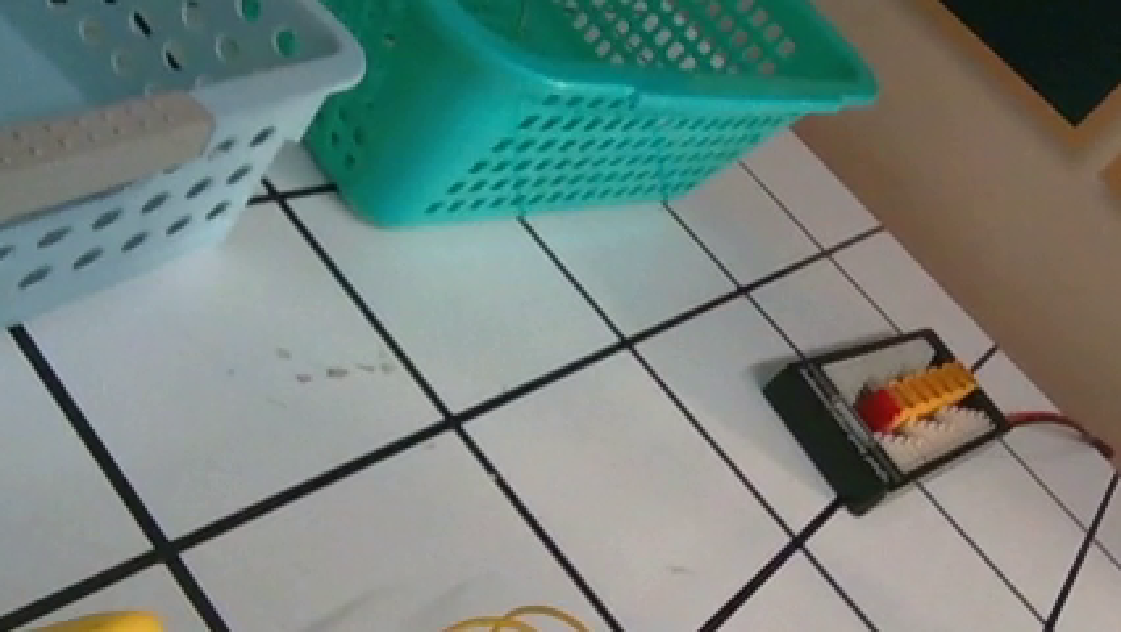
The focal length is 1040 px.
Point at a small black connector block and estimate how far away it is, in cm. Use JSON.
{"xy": [882, 414], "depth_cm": 44.8}
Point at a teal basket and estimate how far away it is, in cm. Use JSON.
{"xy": [582, 40], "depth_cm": 54.3}
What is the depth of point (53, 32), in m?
0.323
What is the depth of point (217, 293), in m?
0.308
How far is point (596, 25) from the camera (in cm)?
54.1
